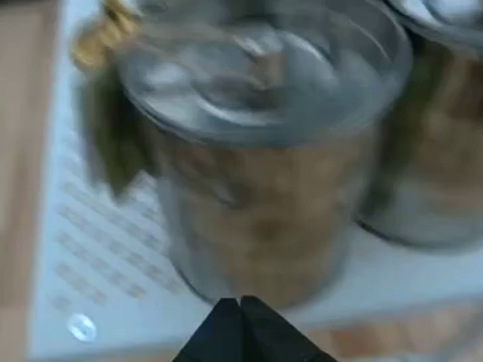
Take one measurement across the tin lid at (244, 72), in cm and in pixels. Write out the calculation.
Actual size ~ 7.2 cm
Endpoints: (121, 72), (407, 72)
Apparent size = 407 - 121 = 286 px
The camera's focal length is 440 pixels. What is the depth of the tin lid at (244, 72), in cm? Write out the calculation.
Depth = focal length * actual size / apparent size = 440 * 7.2 / 286 = 11.1 cm
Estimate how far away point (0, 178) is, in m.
0.42
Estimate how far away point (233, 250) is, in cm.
13.4
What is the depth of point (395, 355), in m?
0.29
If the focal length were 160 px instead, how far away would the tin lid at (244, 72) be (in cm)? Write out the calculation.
Depth = focal length * actual size / apparent size = 160 * 7.2 / 286 = 4.0 cm
